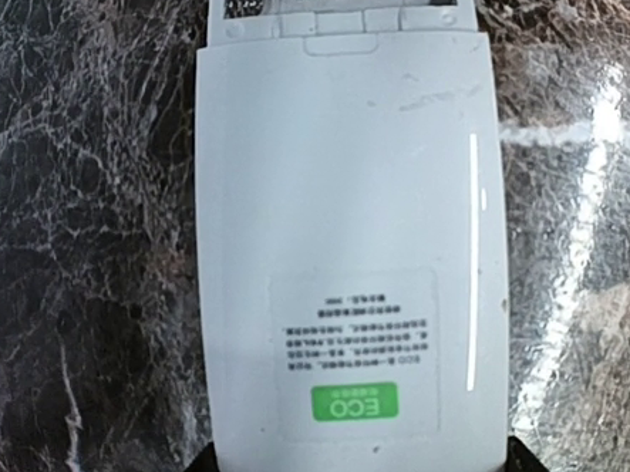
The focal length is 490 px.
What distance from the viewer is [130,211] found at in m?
0.104

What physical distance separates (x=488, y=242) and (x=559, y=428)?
0.051 meters

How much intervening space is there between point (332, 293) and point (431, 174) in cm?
2.6

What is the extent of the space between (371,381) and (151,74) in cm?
8.0

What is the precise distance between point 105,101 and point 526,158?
3.74 inches

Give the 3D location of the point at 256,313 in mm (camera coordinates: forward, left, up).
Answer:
(83, 10, -13)

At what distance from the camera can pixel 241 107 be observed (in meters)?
0.083

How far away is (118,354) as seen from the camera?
0.105m

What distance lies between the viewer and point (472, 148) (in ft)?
0.259

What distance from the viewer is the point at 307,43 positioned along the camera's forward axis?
82 millimetres

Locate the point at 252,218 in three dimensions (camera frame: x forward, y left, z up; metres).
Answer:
(0.083, 0.011, 0.003)

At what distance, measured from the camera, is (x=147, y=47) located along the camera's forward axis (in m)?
0.103

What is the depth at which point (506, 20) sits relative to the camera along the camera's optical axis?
0.305ft

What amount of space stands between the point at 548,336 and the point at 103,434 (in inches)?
4.17

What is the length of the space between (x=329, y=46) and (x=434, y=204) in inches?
1.30

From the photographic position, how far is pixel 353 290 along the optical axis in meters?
0.081

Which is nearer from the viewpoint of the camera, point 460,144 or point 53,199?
point 460,144

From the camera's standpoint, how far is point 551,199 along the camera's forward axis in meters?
0.093

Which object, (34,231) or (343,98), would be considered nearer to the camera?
(343,98)

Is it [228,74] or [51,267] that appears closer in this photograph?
[228,74]

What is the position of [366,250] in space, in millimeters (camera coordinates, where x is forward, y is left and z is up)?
(80, -8, -2)
